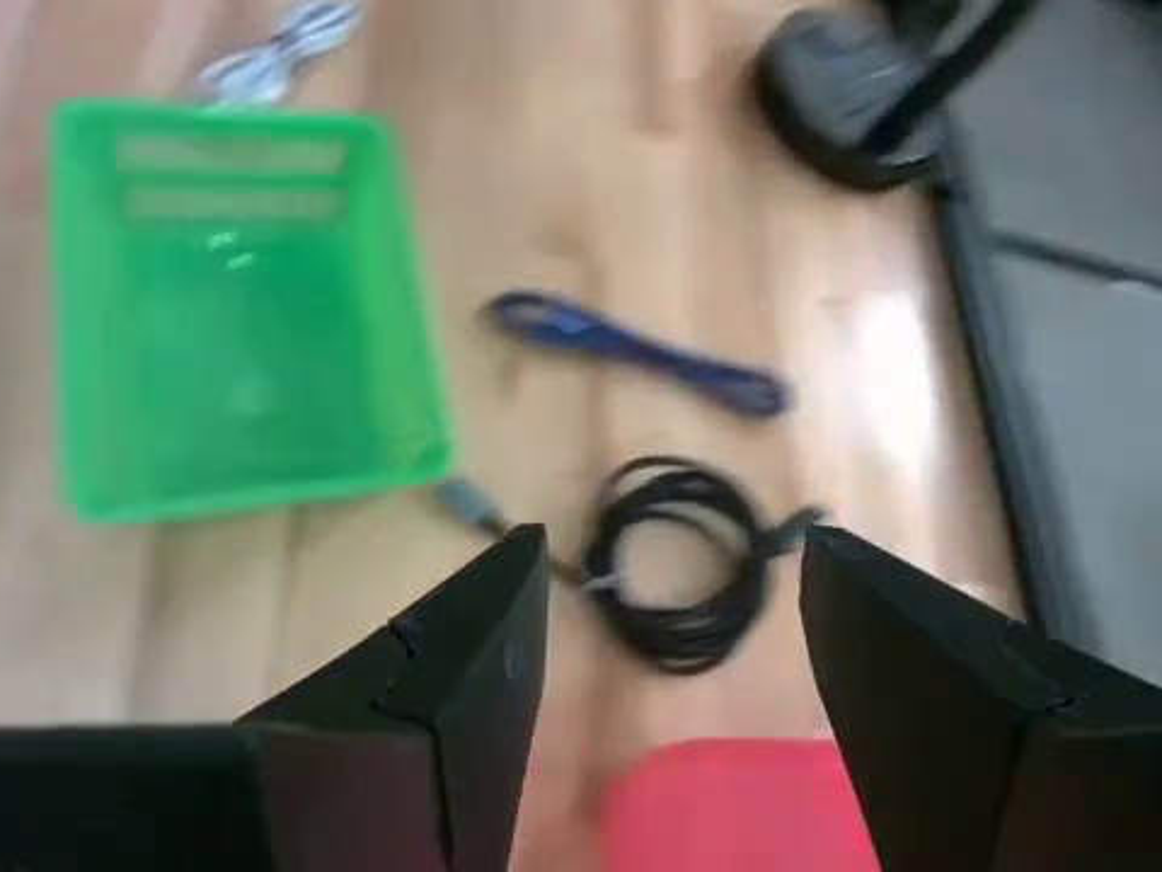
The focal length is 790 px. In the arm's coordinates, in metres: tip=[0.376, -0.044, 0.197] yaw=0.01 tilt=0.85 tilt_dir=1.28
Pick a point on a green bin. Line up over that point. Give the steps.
Green bin: pixel (240, 306)
Going straight down, the gripper lands at: (460, 710)
Error right in the picture ≈ -0.104 m
Error up in the picture ≈ 0.150 m
Picture right, in the arm's axes = (cos(yaw), sin(yaw)) = (cos(0.01), sin(0.01)) = (1.000, 0.010)
Picture up, in the arm's axes = (-sin(yaw), cos(yaw)) = (-0.010, 1.000)
Move = error right × picture right + error up × picture up = -0.104 × (1.000, 0.010) + 0.150 × (-0.010, 1.000) = (-0.105, 0.149) m
New position = tip + move = (0.376, -0.044) + (-0.105, 0.149) = (0.271, 0.105) m
Distance to move = √((-0.105)² + 0.149²) = 0.182 m
Already lined up (within 0.02 m)? 0.182 ≥ 0.02, so no
